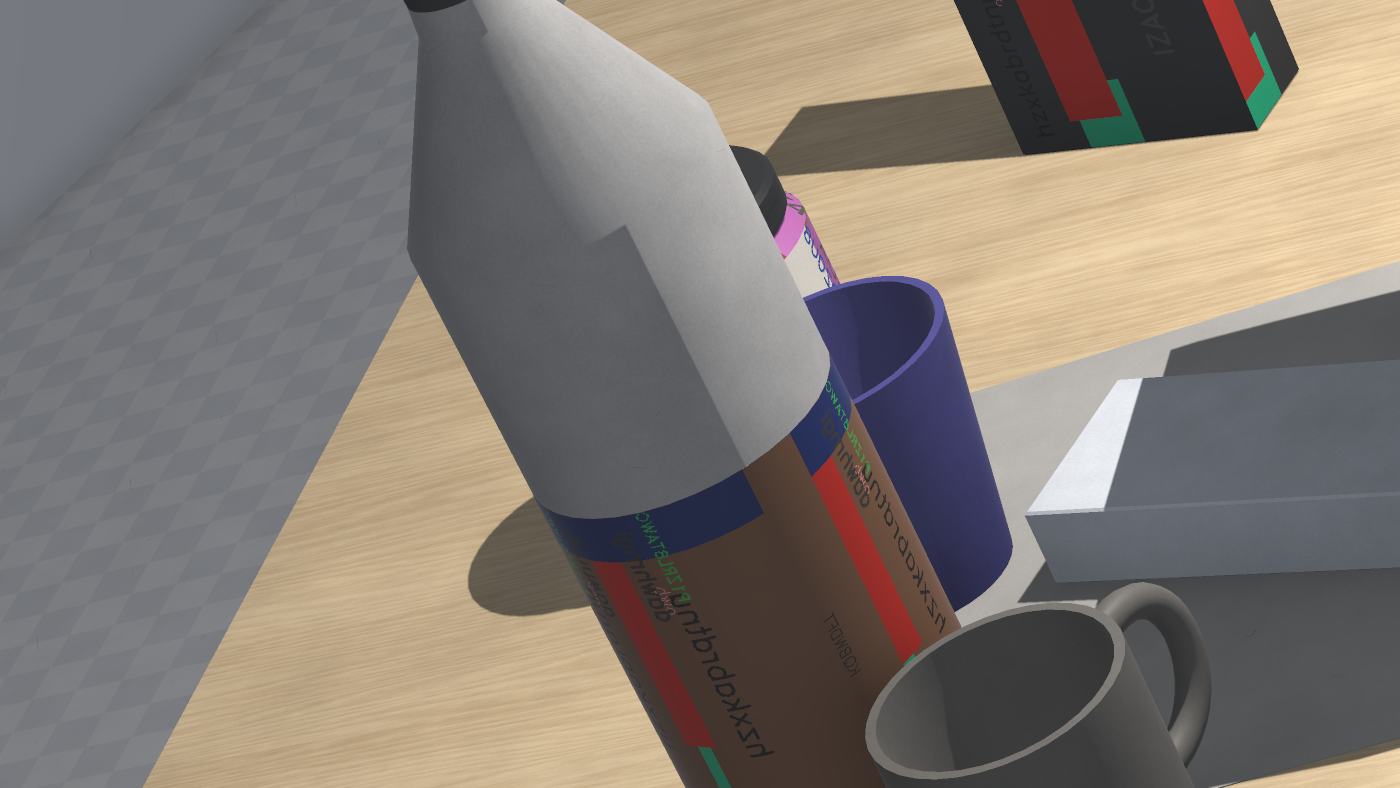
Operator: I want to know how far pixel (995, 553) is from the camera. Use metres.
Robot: About 1.57 m.
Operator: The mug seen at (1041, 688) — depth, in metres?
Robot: About 1.41 m.
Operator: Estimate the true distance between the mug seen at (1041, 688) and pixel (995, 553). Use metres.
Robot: About 0.17 m.
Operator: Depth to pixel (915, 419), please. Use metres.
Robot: About 1.53 m.
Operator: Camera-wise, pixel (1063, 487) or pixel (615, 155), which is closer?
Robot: Pixel (615, 155).
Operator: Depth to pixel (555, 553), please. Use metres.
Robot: About 1.71 m.
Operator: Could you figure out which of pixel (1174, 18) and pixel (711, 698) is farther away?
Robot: Pixel (1174, 18).
